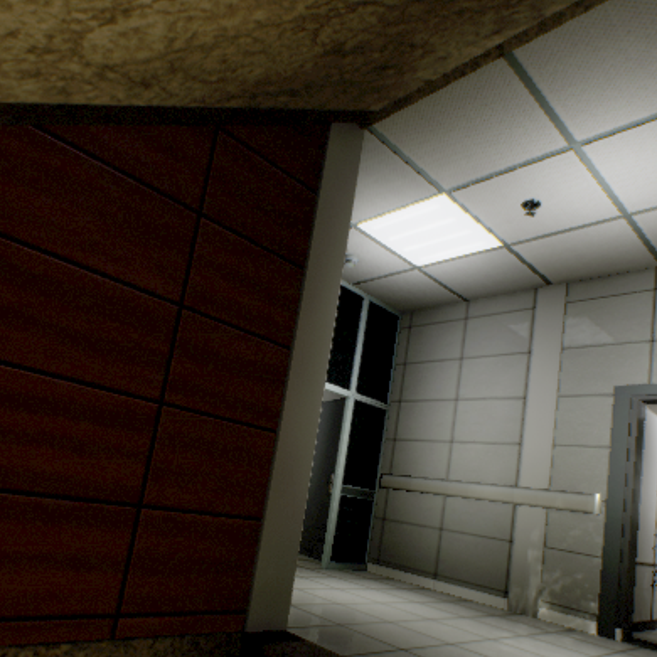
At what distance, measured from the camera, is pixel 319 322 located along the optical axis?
335 cm

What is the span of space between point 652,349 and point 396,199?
263cm

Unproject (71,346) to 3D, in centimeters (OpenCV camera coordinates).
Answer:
(-112, 9, 234)

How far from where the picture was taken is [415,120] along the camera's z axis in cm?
382

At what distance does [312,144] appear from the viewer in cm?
354

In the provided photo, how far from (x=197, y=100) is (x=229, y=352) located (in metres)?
1.19

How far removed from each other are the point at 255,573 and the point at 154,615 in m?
0.59

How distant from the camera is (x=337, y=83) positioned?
2.94m

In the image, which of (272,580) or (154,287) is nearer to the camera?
(154,287)

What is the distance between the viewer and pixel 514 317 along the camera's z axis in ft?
19.6

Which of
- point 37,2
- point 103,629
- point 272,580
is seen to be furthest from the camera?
point 272,580

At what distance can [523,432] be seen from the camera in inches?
214

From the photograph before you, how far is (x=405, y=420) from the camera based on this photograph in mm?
6547

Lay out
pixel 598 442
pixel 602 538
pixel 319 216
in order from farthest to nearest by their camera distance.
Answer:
1. pixel 598 442
2. pixel 602 538
3. pixel 319 216

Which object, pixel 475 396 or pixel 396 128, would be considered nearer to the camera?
pixel 396 128

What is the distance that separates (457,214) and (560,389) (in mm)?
2035

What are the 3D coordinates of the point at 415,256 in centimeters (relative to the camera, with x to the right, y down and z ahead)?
(87, -68, 563)

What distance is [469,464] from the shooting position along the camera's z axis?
5725 millimetres

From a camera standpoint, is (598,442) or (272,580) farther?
(598,442)

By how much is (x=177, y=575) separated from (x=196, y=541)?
0.18 meters

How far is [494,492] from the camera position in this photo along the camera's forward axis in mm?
5361

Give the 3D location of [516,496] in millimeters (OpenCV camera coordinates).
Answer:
(1860, 1675, 5190)

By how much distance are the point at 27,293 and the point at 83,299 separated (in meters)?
0.22
